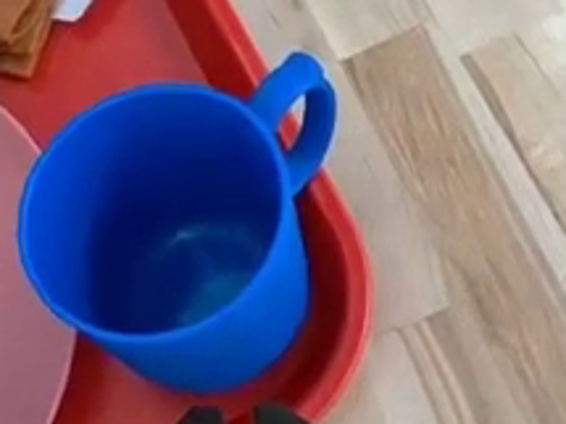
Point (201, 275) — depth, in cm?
About 33.1cm from the camera.
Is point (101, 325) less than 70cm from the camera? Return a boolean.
True
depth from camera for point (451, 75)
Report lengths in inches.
Point (451, 75) sits about 14.7in away.
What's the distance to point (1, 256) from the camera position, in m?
Close to 0.354m.
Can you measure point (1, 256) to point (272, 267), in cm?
Looks like 15.0cm.
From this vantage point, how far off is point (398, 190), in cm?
Roughly 35.4cm from the viewpoint.
